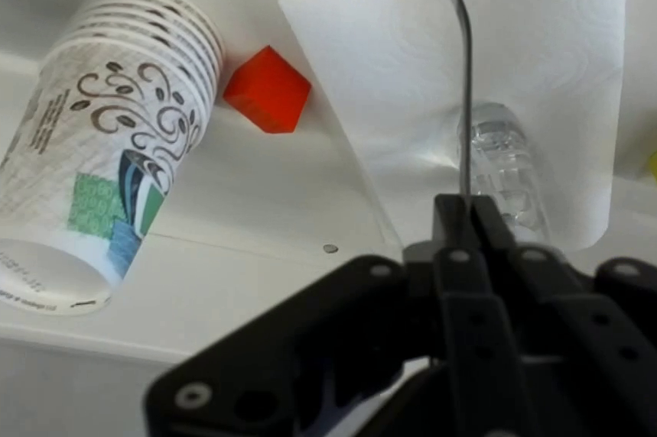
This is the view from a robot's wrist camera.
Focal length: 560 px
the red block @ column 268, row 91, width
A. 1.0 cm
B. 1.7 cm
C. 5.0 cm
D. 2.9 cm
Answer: C
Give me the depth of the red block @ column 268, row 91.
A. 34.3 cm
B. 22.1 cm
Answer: A
